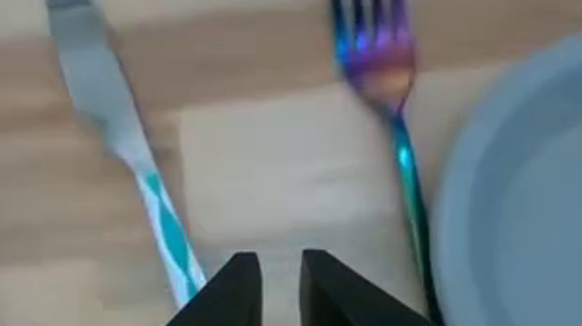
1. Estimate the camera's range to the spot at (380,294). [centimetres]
8.7
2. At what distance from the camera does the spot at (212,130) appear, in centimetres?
20.3
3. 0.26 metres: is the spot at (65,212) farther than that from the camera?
No.
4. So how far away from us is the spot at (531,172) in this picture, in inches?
7.8
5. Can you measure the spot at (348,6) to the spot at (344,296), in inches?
5.8
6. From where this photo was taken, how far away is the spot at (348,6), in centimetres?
21.4
